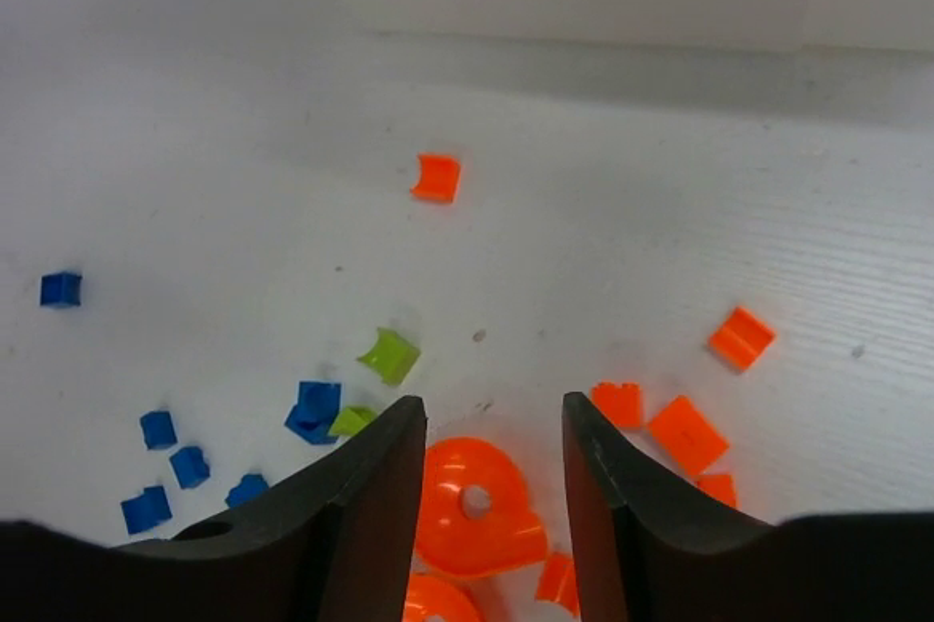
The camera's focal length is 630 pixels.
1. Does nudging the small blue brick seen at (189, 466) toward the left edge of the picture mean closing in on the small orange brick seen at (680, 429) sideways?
no
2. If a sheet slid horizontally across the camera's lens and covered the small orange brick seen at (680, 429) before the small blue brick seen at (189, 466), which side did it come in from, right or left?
right
